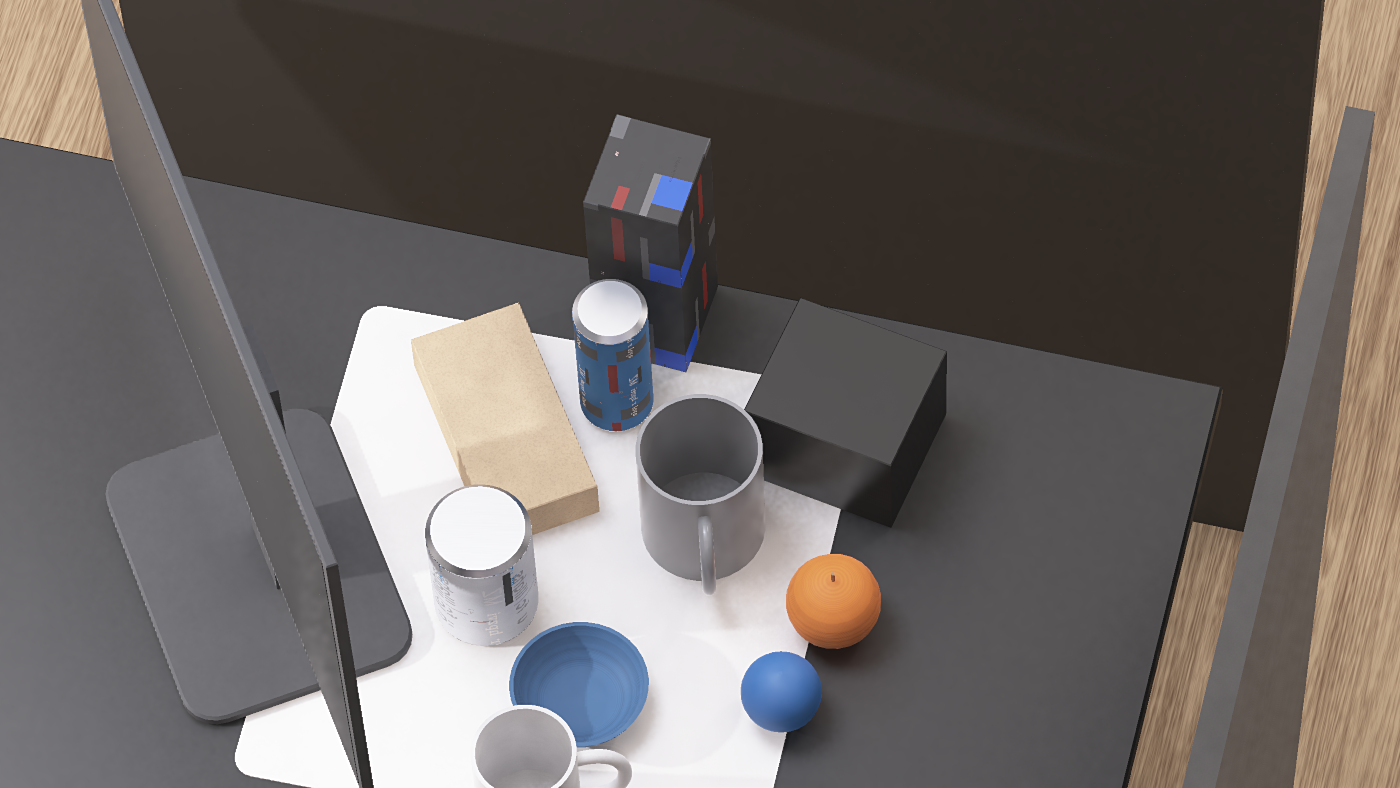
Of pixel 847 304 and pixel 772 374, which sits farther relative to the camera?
pixel 847 304

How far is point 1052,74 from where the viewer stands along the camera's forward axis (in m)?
4.828

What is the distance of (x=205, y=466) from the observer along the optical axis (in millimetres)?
4575

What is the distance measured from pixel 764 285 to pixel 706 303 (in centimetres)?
59.4

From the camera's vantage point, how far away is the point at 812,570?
4.465m

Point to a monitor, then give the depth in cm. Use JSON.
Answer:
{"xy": [240, 485], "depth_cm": 441.6}

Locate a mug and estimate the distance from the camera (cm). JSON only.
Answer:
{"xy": [701, 488], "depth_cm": 456.2}

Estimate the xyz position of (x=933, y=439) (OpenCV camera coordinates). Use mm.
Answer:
(167, 33, 4578)

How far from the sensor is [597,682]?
176.65 inches

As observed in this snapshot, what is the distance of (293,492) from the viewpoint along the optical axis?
13.268 ft

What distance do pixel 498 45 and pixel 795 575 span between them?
0.691 m

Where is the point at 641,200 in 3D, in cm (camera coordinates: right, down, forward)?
(-4.1, -13.5, 444.6)

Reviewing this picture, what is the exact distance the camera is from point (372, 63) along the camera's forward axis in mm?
5064

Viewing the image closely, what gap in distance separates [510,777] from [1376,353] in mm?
1261

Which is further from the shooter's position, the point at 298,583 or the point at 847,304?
the point at 847,304

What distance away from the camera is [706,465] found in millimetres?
4559

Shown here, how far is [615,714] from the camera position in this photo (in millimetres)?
4473

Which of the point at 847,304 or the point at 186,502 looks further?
the point at 847,304

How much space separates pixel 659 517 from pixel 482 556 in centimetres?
13.5
